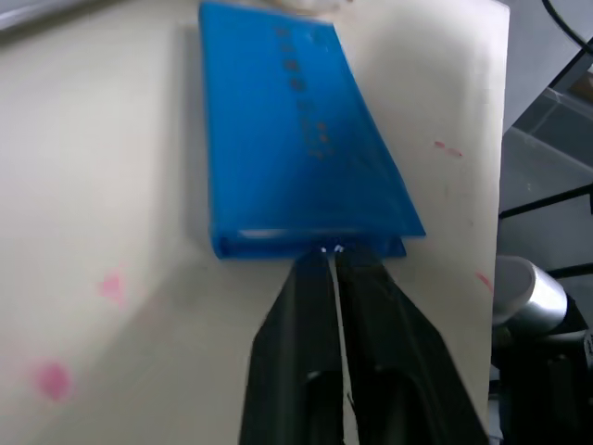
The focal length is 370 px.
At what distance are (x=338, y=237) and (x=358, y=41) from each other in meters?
0.234

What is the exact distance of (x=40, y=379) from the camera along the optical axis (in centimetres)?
9.9

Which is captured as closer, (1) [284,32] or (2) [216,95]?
(2) [216,95]

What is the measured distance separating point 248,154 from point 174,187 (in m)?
0.036

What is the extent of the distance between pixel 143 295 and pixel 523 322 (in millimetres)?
341

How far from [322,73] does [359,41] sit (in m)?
0.135

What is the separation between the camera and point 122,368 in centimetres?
10.5

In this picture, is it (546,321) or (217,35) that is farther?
(546,321)

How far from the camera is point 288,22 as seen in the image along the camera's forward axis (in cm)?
22.2

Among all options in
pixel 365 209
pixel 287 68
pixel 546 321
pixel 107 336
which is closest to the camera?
pixel 107 336

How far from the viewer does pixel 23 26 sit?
0.187 metres

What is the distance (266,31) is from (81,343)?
18.2cm

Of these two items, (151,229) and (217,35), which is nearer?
(151,229)

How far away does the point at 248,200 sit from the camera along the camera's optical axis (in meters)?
0.129

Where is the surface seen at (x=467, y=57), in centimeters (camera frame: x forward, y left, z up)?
(35.9, -16.9, 16.5)

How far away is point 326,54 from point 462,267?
0.460 ft

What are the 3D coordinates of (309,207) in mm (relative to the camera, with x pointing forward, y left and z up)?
(134, -4, 5)

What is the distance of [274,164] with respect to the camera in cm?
14.2

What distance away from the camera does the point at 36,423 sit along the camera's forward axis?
0.093 metres

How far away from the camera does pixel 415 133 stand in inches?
9.28

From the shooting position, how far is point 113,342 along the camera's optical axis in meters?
0.109

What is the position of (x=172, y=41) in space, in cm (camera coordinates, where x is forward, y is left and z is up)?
(22.3, 7.8, 11.2)

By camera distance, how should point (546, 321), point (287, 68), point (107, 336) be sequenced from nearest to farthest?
point (107, 336)
point (287, 68)
point (546, 321)
